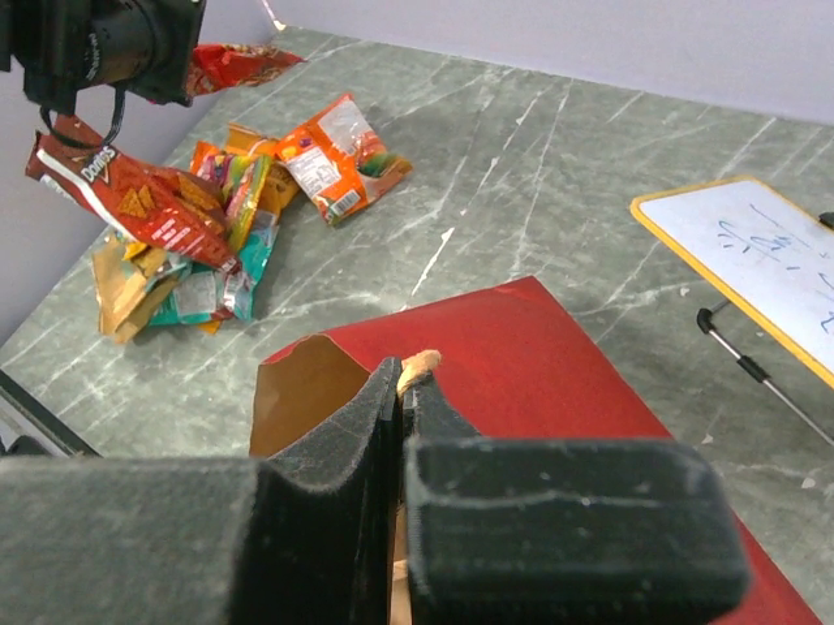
Which direction word would mislead someone about where the dark-red snack packet at [154, 207] is relative to the orange chip packet at [334, 155], right or left?
Right
Which side of the orange chip packet at [334, 155], left or right from the camera's view, can a gripper come in from sideways with no risk of bumping the dark-red snack packet at [154, 207]?
Right
